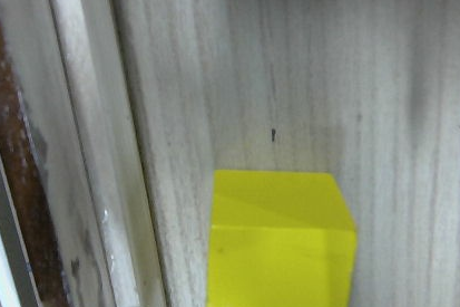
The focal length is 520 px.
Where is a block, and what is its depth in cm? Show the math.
Pixel: (282, 237)
Opposite edges: (208, 260), (352, 265)
Span in the image = √((352 - 208)² + (265 - 260)²) = 144 px
Real span ≈ 4.8 cm
Depth = focal length × real span / span in the image = 520 × 4.8 / 144 = 17.3 cm
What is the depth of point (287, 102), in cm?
20.6
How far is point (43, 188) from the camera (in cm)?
13.8
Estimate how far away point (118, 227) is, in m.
0.178
